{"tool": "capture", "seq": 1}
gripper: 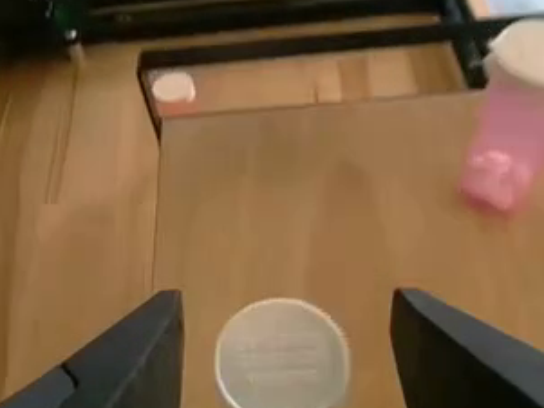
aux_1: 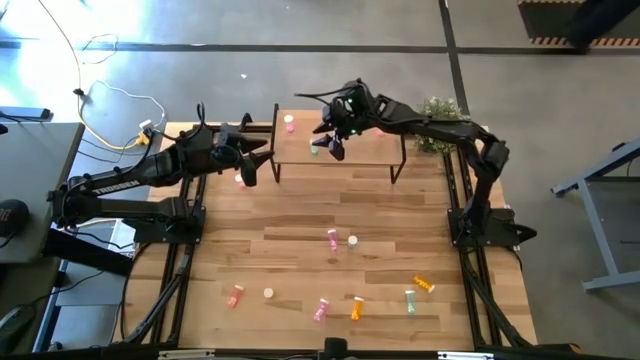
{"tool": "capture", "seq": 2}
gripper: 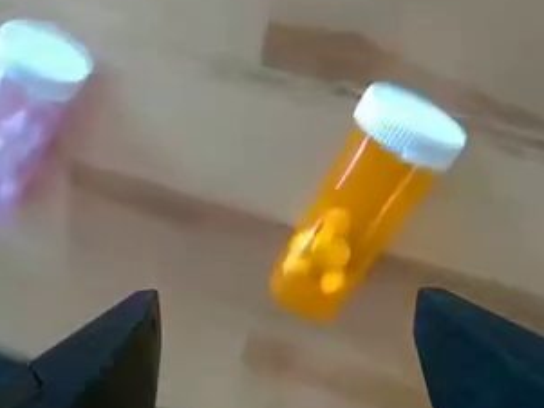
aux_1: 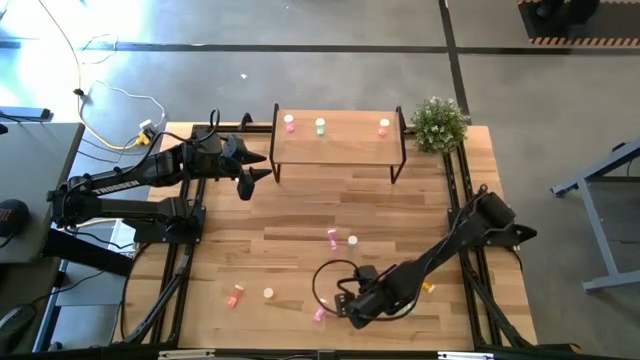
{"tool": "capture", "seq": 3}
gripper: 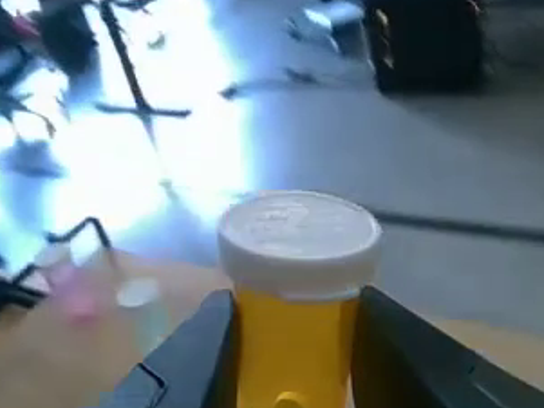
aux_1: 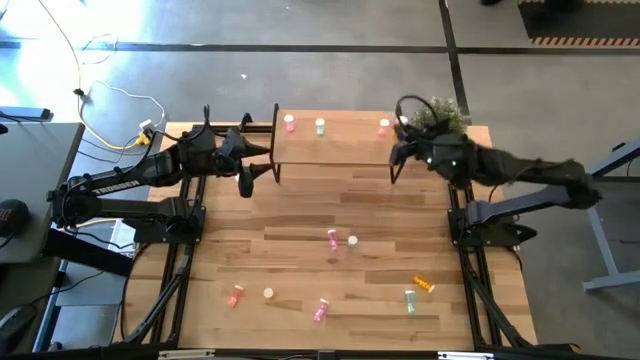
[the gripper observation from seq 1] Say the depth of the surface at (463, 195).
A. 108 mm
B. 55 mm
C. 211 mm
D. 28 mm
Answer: C.
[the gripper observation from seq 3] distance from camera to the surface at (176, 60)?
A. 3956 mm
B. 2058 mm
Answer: A.
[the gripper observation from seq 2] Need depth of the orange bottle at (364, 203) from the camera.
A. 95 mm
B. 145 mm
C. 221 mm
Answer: B.
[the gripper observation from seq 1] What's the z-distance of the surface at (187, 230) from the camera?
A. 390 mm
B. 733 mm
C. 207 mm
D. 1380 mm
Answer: C.
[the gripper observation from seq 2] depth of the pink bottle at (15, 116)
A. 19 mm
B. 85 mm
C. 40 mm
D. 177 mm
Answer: D.
